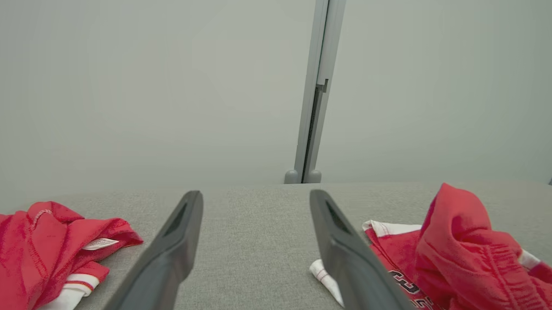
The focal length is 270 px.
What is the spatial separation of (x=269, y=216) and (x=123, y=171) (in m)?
0.526

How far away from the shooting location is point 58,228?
240mm

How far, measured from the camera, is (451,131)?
866mm

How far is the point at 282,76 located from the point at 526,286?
2.050ft

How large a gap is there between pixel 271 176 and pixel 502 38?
2.441ft

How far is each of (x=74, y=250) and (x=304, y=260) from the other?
0.226 meters

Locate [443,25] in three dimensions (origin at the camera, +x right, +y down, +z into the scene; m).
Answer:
(0.430, -0.333, 0.734)

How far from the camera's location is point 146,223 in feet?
1.095

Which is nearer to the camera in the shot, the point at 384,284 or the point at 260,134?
the point at 384,284

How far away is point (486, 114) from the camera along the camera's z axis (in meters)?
0.863

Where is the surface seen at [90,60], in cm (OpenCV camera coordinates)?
(-41.5, -21.2, 59.8)

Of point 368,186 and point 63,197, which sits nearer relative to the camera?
point 63,197

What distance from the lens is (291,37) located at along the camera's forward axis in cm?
67.7

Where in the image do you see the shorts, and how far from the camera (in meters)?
(466, 277), 0.190 meters

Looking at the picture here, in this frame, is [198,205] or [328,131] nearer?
[198,205]

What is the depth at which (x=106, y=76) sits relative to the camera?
61.6 cm

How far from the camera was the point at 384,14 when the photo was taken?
2.290ft

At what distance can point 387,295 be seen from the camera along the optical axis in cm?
6.4
